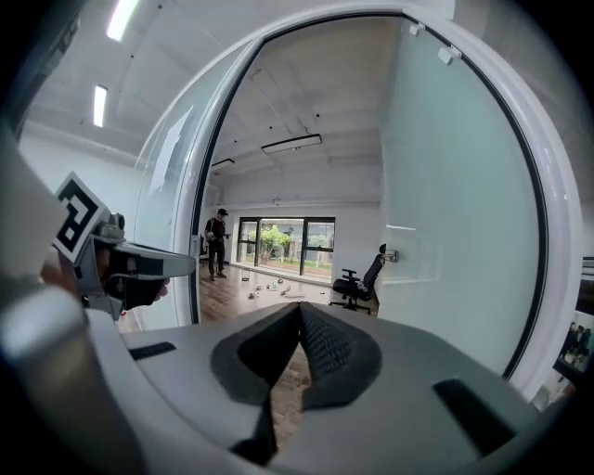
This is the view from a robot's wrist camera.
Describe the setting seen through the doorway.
A mostly empty room with a wooden floor
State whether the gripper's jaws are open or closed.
Closed, or nearly so
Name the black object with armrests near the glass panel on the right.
An office chair
Need depth of the point at 240,242 from the camera. Round it.
5.2 m
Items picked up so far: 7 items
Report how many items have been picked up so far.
So far, 7 items have been picked up.
The spot near 217,243 is how far from the camera? Round it.
3.5 m
0.4 m: is the point at 413,241 farther than that from the camera?
Yep
Give me the depth of the point at 260,143. Round it.
2.9 m
